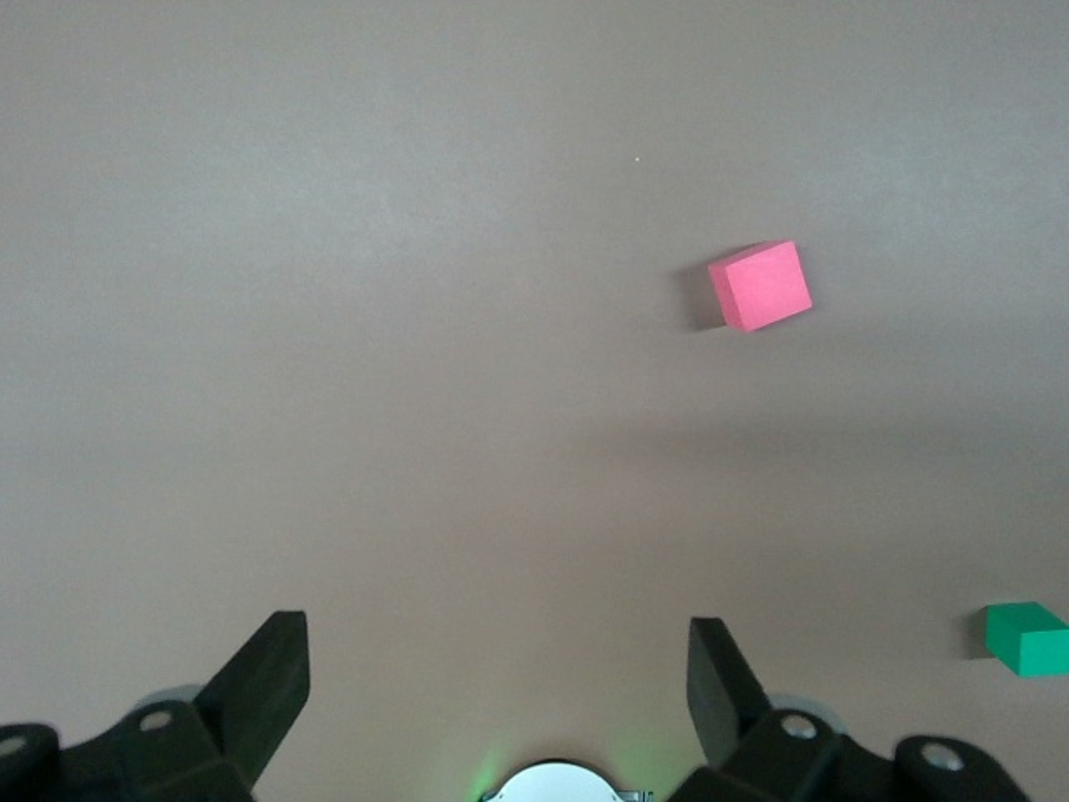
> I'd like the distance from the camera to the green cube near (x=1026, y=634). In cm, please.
That's 61.6 cm.
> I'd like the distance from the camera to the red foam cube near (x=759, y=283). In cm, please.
That's 53.7 cm.
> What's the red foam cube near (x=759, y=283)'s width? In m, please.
I'd put it at 0.071 m.
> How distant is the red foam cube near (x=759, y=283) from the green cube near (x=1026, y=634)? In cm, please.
Estimated: 43.6 cm.
